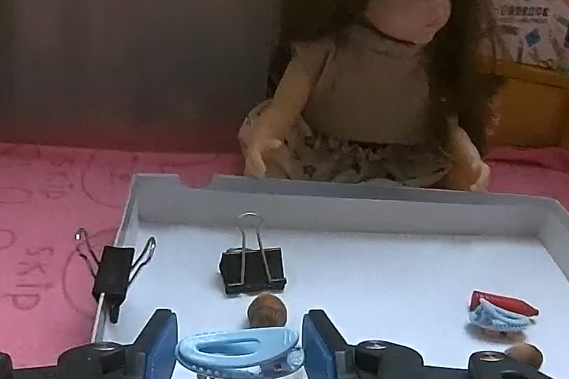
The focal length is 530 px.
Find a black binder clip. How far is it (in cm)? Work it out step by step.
Position in the image: (253, 270)
Edge pixels: (220, 259), (280, 249)
Span in the image = √((280 - 220)² + (259 - 249)²) = 61 px
True span ≈ 3.4 cm
Depth = focal length · true span / span in the image = 530 · 3.4 / 61 = 29.5 cm
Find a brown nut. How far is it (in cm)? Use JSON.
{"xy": [265, 312], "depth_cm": 25.0}
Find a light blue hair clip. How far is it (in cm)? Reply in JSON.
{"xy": [236, 352], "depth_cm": 15.1}
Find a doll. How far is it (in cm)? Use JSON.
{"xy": [387, 84], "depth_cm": 35.8}
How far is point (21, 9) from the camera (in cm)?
37.4
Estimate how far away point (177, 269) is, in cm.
29.1
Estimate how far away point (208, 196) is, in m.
0.322
